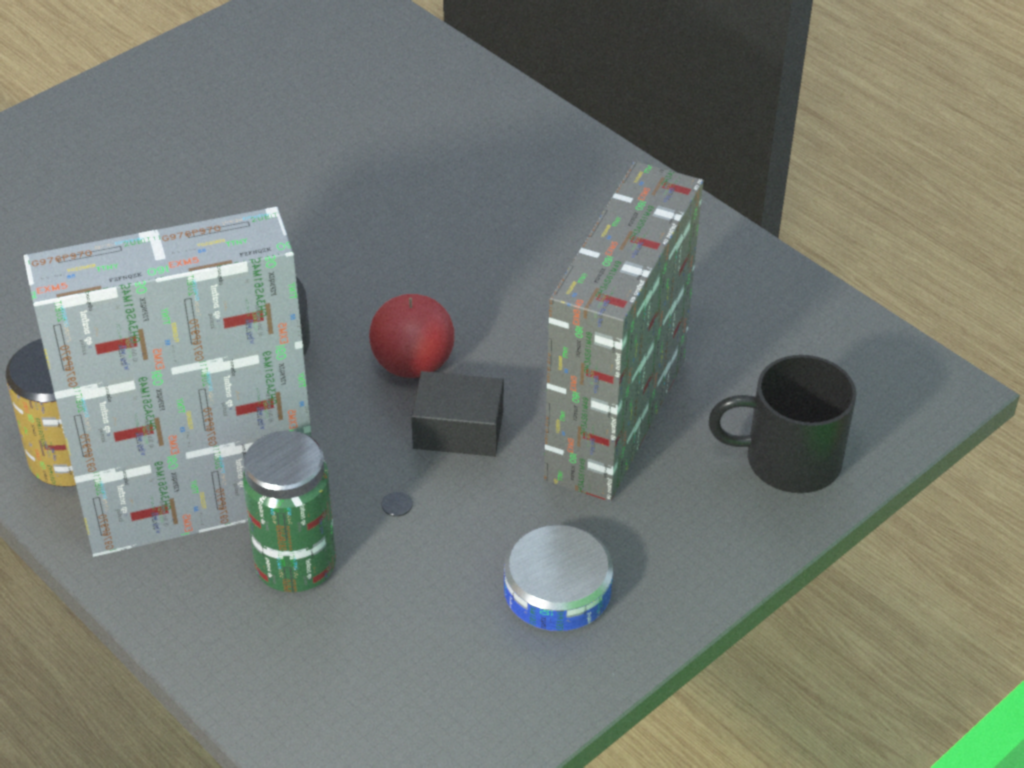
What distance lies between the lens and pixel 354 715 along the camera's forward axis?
4.653 ft

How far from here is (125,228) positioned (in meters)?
1.800

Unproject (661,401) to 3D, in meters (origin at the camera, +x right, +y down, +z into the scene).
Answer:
(0.129, 0.015, 1.639)

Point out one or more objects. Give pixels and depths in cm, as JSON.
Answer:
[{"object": "jar", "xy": [289, 511], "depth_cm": 142.2}]

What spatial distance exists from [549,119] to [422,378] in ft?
1.398

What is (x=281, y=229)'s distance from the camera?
1378 mm

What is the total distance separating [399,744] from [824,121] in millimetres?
1922

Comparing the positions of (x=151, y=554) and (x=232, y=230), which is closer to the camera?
(x=232, y=230)

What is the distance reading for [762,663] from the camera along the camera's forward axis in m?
2.338

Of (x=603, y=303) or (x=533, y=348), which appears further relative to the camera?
(x=533, y=348)

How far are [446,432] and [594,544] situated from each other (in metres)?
0.175

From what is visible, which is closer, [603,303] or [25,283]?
[603,303]

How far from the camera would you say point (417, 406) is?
158.4 cm

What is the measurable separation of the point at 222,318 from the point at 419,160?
533 millimetres

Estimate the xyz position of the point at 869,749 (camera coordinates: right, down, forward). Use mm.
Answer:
(424, 434, 2253)

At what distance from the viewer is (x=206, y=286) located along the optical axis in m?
1.358

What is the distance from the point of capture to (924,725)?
2.277 metres

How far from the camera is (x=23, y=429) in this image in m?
1.534
